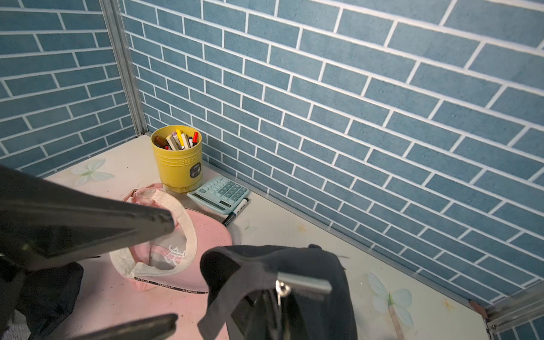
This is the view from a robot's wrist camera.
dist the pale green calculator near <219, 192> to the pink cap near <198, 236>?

Around 14.4 centimetres.

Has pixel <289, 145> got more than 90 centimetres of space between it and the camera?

No.

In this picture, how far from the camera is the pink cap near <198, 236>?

Around 46.8 centimetres.

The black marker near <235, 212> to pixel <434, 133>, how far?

Around 47.5 centimetres.

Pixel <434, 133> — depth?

Around 38.9 centimetres.

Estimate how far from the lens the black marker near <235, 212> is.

Around 55.3 centimetres.

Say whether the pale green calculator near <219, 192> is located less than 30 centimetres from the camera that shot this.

No.

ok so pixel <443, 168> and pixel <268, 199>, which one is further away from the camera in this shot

Pixel <268, 199>.

